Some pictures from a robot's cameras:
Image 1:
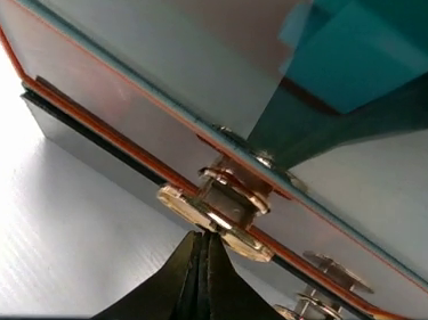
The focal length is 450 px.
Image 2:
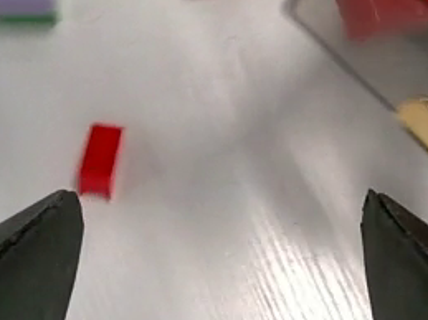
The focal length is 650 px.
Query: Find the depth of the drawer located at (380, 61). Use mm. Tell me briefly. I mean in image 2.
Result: About 239 mm.
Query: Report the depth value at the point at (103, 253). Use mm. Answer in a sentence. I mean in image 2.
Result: It's roughly 314 mm from the lens.
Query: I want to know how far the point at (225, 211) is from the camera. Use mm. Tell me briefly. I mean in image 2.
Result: Close to 325 mm.
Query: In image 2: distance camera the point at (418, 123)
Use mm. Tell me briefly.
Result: 219 mm.
